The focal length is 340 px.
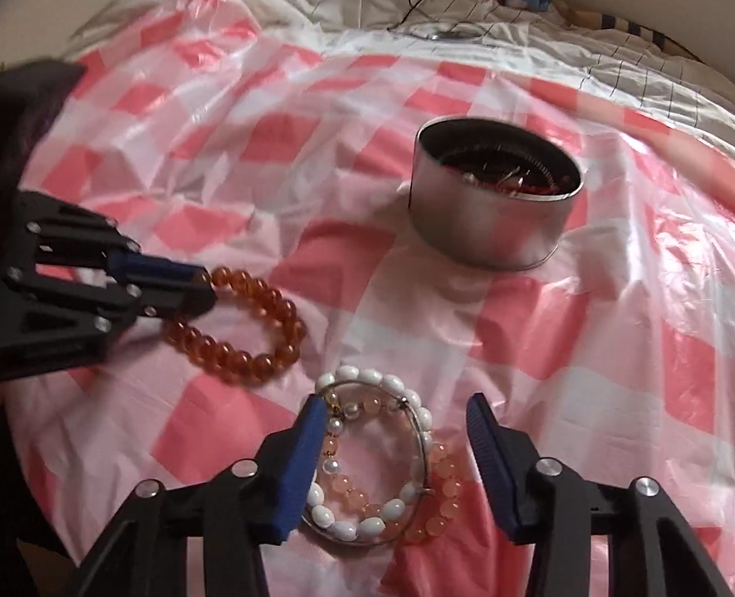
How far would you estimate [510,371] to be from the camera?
0.451 feet

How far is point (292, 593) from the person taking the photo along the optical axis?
0.291 feet

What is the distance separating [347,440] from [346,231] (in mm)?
115

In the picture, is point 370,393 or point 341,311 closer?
point 370,393

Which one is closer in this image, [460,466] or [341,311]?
[460,466]

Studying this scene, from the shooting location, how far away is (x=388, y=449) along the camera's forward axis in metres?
0.125

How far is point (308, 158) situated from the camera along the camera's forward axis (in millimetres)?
243

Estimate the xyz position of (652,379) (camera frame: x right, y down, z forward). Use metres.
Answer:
(0.121, 0.033, 0.106)

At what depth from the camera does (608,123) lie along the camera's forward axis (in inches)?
10.37

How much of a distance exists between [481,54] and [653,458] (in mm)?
541

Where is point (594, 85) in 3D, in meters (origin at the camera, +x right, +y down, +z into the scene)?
(0.354, -0.355, 0.381)

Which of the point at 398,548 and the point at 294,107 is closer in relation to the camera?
the point at 398,548

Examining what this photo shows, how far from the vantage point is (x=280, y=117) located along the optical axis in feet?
0.882

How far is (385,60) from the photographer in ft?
1.187

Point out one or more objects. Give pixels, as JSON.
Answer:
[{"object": "white bracelets", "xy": [373, 447]}]

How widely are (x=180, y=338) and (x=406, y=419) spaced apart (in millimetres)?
115

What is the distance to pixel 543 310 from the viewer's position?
0.151 meters

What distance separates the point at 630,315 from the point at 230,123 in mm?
344
